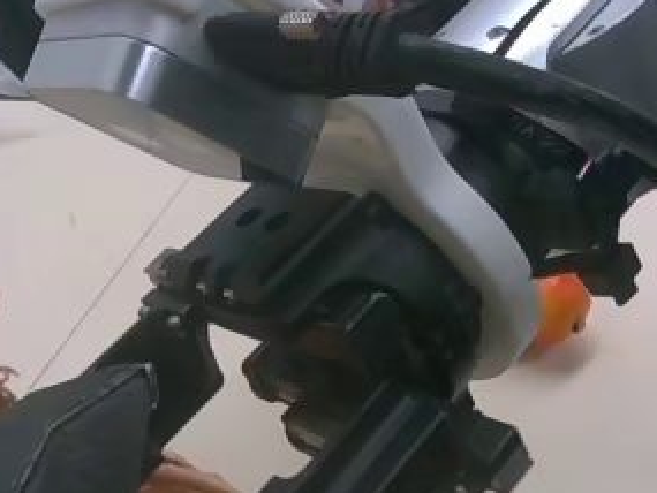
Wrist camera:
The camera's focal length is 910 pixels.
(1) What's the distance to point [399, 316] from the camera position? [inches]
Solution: 6.3 inches
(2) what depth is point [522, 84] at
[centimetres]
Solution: 13.4 centimetres
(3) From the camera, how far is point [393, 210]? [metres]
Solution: 0.167 metres
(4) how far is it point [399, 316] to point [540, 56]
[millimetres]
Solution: 76 millimetres
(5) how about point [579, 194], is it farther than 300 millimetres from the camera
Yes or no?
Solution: No
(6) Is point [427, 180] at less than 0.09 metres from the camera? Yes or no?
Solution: No
